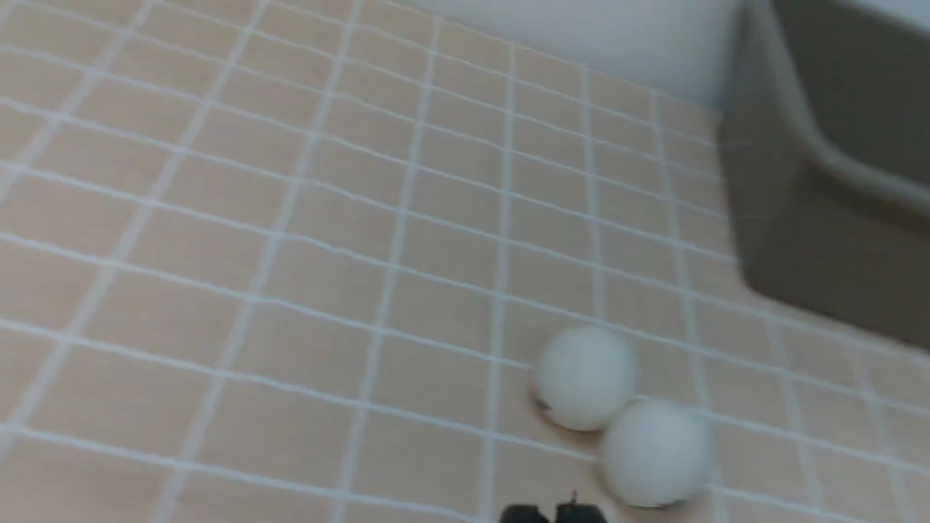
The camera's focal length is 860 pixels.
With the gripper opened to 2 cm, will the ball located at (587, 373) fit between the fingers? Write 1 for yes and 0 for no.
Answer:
0
